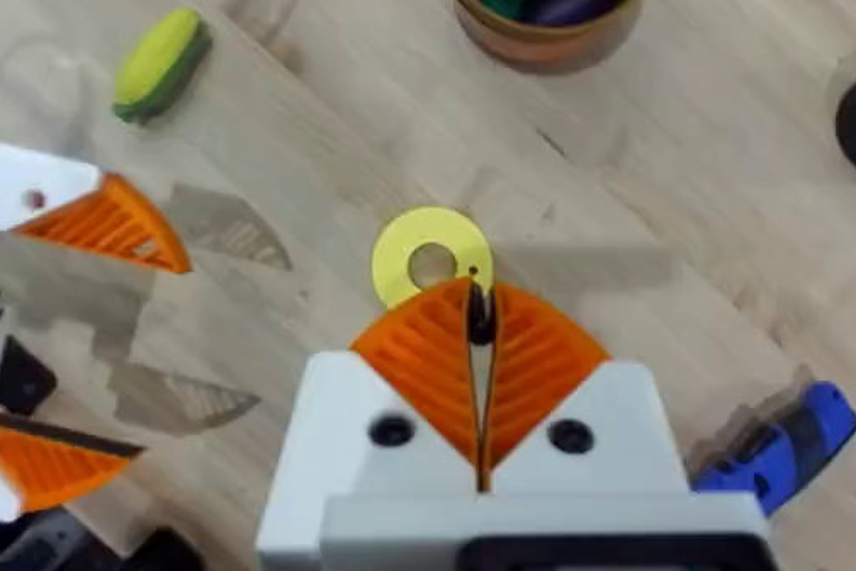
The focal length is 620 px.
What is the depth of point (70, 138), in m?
0.454
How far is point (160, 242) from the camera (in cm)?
29.6
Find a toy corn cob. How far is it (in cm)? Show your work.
Location: (158, 68)
Edges: (122, 117), (200, 16)
Size in pixels = sqrt((200 - 122)^2 + (117 - 16)^2) = 128 px
Real size ≈ 9.1 cm
Distance = focal length * real size / size in pixels = 620 * 9.1 / 128 = 44.1 cm
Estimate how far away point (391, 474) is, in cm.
12.9
